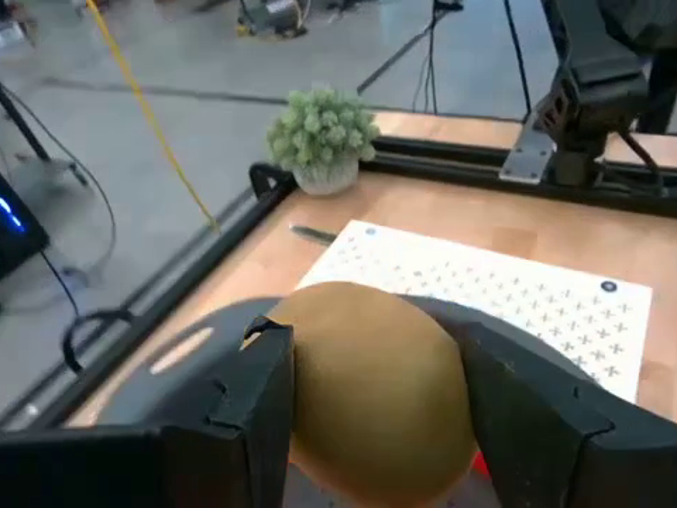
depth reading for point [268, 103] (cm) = 321
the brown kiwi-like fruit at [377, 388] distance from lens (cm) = 10
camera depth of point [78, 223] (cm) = 246
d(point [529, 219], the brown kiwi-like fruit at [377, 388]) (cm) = 51
